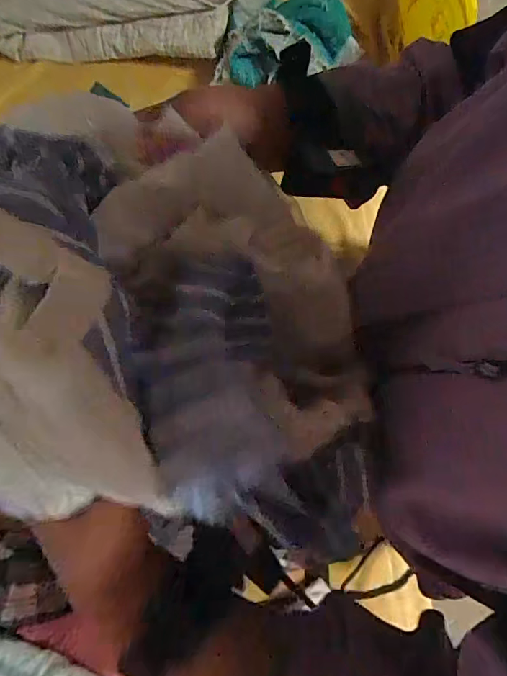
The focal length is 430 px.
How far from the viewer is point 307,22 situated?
0.601 m

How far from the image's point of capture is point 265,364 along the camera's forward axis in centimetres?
22.8

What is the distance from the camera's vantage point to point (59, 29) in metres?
0.713

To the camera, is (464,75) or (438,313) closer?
(438,313)

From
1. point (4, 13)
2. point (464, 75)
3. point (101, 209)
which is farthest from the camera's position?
point (4, 13)

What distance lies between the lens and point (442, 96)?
271mm

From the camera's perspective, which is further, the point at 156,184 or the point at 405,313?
the point at 405,313

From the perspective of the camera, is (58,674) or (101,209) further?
(58,674)

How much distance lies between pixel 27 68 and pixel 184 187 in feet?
2.538

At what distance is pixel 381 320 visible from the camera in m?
0.238

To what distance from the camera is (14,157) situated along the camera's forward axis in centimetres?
20.9

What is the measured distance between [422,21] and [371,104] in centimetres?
55.2

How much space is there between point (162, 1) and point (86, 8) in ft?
0.423

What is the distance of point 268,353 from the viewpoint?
23.1cm

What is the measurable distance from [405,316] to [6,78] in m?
0.880

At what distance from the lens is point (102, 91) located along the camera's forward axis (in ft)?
2.503

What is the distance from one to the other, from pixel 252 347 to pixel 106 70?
2.503ft

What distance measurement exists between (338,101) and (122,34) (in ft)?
1.987

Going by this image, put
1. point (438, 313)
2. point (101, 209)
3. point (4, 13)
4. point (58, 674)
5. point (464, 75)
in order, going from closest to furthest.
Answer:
point (101, 209) → point (438, 313) → point (464, 75) → point (58, 674) → point (4, 13)

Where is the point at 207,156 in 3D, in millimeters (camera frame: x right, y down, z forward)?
(-22, -92, 213)

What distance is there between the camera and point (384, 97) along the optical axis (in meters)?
0.280

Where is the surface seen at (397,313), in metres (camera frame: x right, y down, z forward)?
(0.082, -0.014, 0.235)

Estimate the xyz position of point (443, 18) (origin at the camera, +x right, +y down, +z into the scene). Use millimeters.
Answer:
(316, -528, 621)
